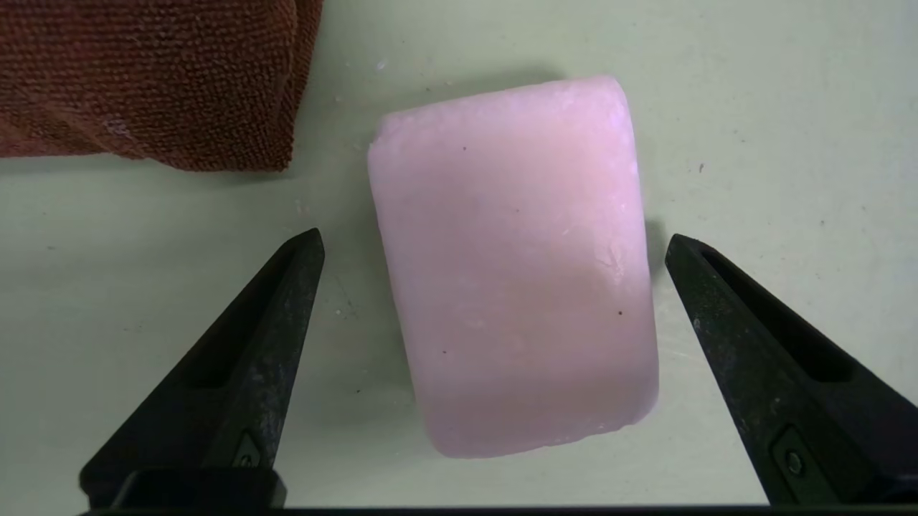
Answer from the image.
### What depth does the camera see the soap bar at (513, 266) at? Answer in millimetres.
103 millimetres

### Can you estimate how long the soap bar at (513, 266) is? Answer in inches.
3.3 inches

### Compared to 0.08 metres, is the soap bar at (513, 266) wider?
no

